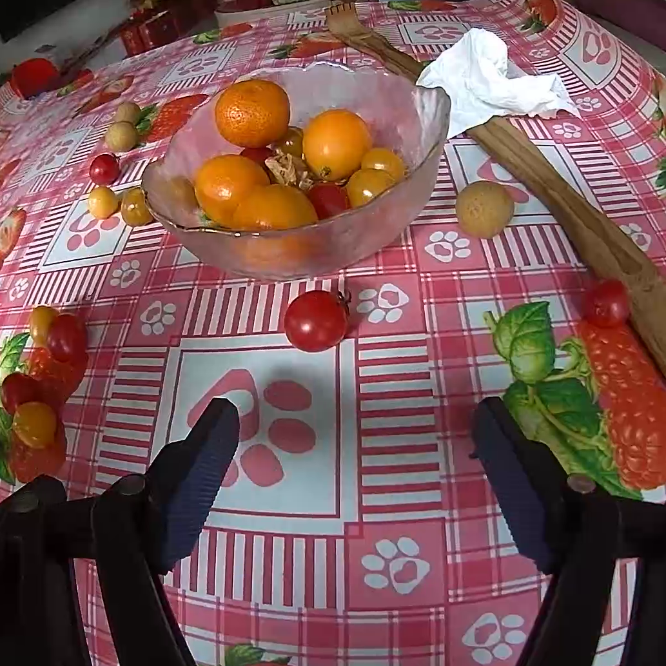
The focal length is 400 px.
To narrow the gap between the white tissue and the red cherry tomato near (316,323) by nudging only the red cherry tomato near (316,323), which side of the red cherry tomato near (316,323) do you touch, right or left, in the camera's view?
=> left
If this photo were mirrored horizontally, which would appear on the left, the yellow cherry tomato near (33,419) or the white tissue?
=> the white tissue
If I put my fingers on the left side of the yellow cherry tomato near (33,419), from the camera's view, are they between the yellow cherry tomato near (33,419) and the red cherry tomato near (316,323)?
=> no
